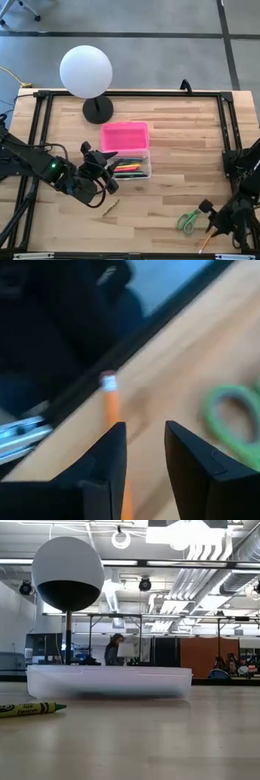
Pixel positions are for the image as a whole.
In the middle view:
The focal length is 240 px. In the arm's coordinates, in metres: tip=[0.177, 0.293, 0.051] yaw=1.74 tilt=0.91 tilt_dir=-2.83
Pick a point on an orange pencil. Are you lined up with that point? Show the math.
Orange pencil: at (112, 407)
Where the gripper would land if lowered straight down: (152, 461)
Gap right in the picture ≈ -0.027 m
Gap up in the picture ≈ 0.041 m
Picture right, in the arm's axes = (cos(yaw), sin(yaw)) = (cos(1.74), sin(1.74)) = (-0.168, 0.986)
Picture up, in the arm's axes = (-sin(yaw), cos(yaw)) = (-0.986, -0.168)
Move = gap right * picture right + gap up * picture up = -0.027 * (-0.168, 0.986) + 0.041 * (-0.986, -0.168) = (-0.036, -0.034) m
Goal = tip + move = (0.177, 0.293) + (-0.036, -0.034) = (0.141, 0.259) m
Distance to move = sqrt((-0.036)^2 + (-0.034)^2) = 0.050 m
Lined up (within 0.02 m)? 0.050 >= 0.02, so no
